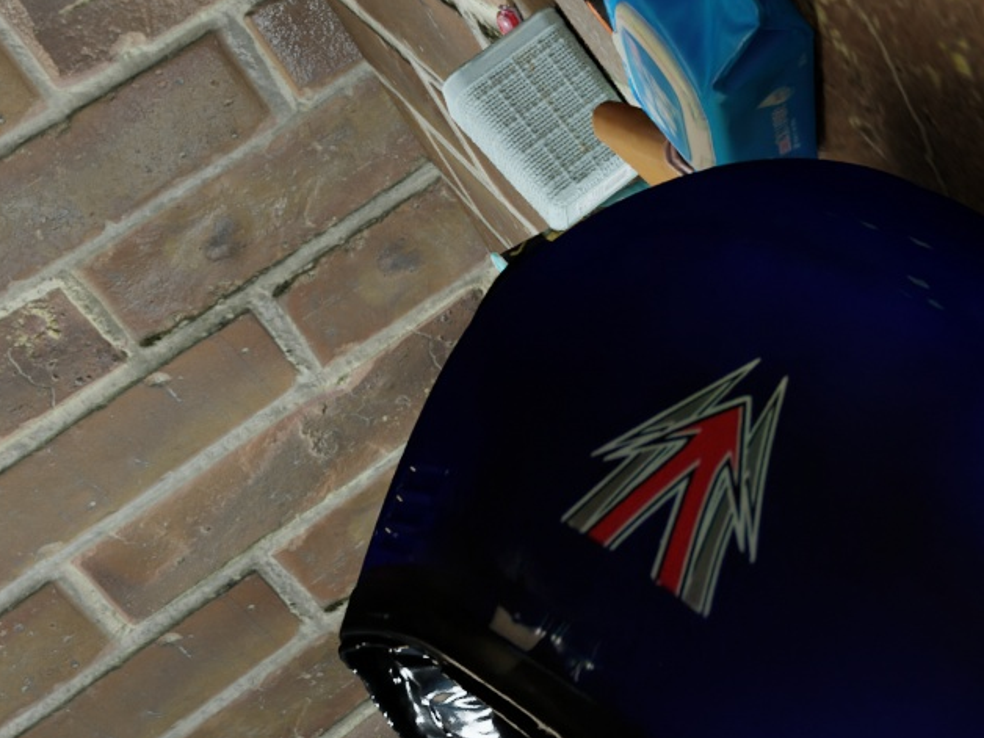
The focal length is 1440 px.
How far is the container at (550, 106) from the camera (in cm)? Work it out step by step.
Endpoints: (486, 46), (603, 204)
Real size ≈ 12.8 cm
Apparent size = √((603 − 486)² + (204 − 46)²) = 197 px
Distance from the camera = focal length × real size ÷ apparent size = 1440 × 12.8 ÷ 197 = 93.6 cm
